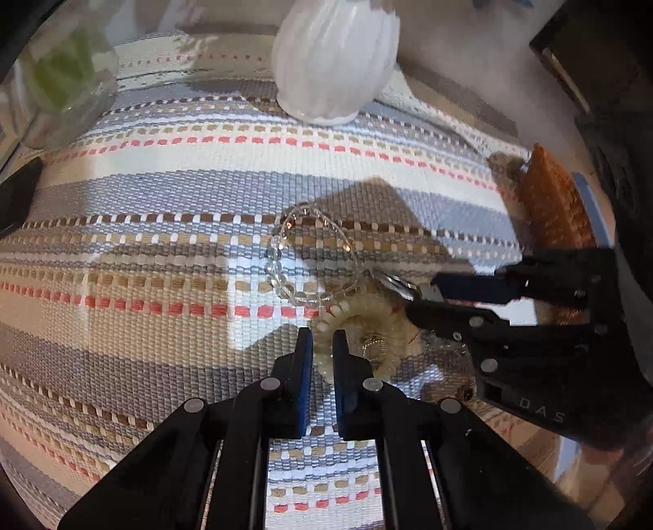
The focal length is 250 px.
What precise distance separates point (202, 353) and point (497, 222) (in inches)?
10.93

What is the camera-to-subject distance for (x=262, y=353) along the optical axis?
0.126m

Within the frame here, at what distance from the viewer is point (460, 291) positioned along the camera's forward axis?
140 mm

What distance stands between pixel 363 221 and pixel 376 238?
0.55 inches

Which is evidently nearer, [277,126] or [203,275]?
[203,275]

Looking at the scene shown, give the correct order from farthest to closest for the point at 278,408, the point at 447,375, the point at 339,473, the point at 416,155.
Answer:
the point at 416,155, the point at 447,375, the point at 339,473, the point at 278,408

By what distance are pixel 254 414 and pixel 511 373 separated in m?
0.085

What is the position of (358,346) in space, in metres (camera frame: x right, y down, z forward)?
(0.020, 0.043, 0.138)

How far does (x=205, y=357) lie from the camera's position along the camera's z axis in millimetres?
118

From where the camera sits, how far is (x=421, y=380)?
14.3cm

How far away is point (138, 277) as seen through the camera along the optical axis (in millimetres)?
118

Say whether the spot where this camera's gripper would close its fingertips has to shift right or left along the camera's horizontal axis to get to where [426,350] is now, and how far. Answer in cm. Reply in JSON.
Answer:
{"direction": "right", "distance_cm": 6.8}

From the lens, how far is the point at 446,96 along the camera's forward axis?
0.233m

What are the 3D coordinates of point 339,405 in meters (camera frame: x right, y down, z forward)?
(0.005, 0.043, 0.072)

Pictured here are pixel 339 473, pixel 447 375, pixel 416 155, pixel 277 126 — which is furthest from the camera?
pixel 416 155

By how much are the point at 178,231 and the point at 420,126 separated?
0.815ft

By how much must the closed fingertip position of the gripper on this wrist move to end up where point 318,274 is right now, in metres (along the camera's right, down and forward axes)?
(-0.003, -0.032, 0.017)

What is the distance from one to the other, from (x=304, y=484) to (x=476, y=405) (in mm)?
138

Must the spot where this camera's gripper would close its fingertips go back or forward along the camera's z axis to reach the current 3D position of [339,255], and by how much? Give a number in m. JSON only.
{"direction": "forward", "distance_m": 0.024}

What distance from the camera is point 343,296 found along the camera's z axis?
0.483 feet

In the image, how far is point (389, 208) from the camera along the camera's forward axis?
0.578 ft

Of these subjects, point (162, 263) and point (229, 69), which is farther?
point (229, 69)

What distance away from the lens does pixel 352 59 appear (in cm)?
11.6

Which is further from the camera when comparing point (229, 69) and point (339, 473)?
point (229, 69)

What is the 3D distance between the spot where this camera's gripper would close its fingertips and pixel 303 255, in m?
0.049

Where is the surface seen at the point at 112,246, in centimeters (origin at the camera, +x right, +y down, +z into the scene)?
(-13.6, -1.6, 11.8)

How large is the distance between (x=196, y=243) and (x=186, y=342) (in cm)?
5.7
